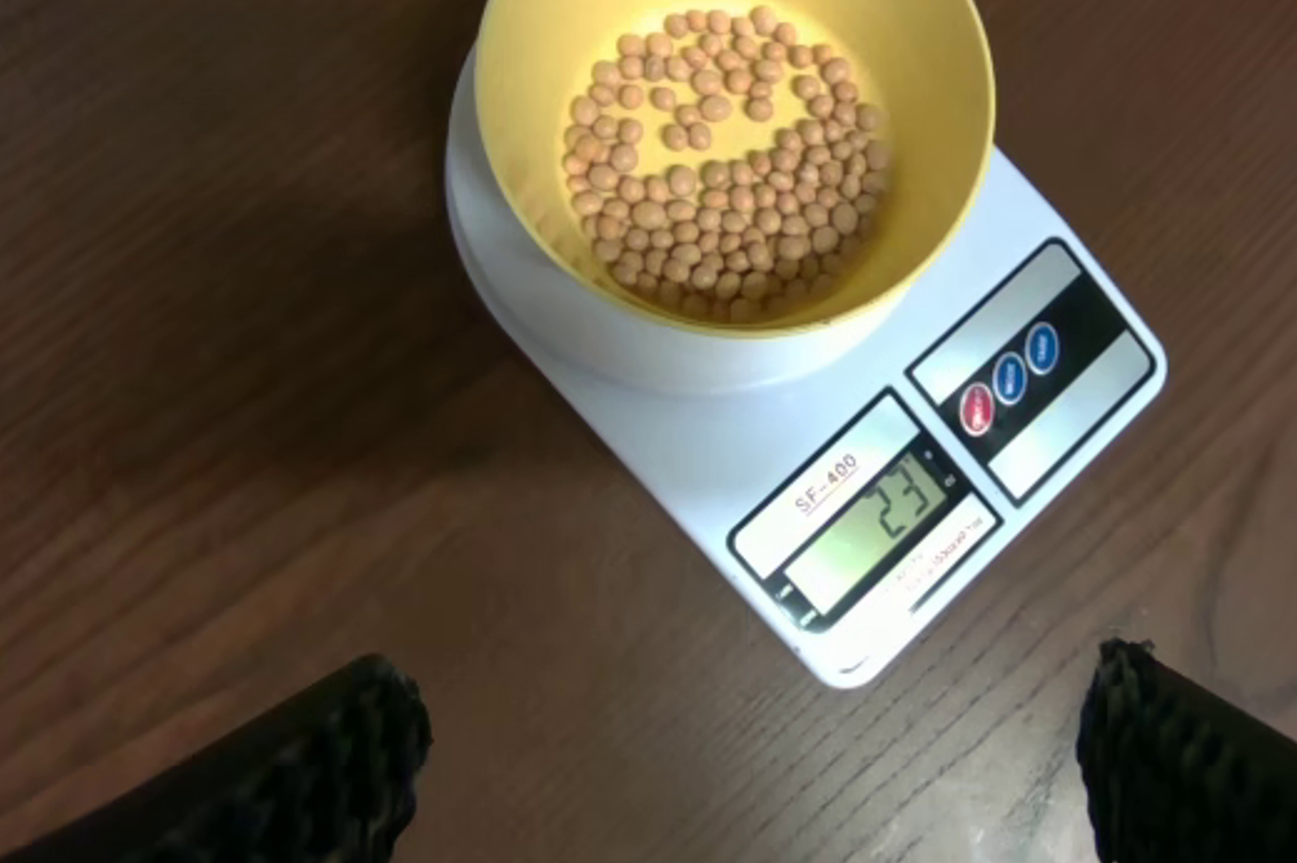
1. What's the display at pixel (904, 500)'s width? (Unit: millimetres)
18 millimetres
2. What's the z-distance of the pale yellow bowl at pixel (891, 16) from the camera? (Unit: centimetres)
21.2 centimetres
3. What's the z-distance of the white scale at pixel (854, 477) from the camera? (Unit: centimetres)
24.1 centimetres
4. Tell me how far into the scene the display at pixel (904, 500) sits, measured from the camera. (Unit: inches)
9.6 inches
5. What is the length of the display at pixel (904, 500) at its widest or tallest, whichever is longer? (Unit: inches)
2.0 inches
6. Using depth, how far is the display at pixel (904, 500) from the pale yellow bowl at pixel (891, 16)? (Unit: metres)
0.134 metres
